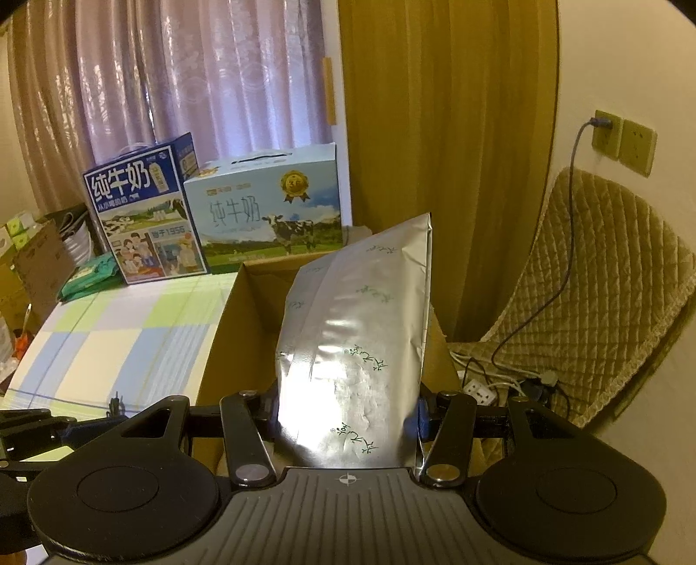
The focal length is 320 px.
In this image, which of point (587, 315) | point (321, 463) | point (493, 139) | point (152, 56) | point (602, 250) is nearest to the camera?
point (321, 463)

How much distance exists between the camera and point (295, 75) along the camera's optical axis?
112.5 cm

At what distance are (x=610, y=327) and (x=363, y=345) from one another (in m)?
0.583

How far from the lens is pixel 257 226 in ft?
1.856

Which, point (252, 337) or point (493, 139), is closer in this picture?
point (252, 337)

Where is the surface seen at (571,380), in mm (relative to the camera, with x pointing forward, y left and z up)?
(557, -473, -169)

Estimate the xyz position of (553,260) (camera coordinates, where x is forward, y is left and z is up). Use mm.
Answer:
(626, -463, 90)

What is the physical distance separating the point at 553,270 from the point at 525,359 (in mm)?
242

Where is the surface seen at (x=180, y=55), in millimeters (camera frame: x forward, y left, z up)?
(1006, 743, 1096)

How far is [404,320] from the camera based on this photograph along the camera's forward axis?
0.118 meters

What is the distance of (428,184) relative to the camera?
68.3 cm

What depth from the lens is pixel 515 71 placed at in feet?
1.688

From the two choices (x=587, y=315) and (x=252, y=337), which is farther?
(x=587, y=315)

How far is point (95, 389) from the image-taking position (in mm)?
407

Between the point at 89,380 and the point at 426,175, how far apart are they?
0.783m

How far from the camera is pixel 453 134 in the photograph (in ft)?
2.006

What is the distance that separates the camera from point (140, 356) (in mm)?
463

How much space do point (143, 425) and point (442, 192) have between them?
740mm

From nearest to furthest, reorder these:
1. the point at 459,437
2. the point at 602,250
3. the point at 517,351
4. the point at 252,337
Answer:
the point at 459,437, the point at 252,337, the point at 602,250, the point at 517,351

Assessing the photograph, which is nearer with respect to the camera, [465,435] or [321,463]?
[465,435]

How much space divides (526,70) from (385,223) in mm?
512

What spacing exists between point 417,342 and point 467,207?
70.8 cm

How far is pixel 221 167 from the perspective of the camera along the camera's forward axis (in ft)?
1.755
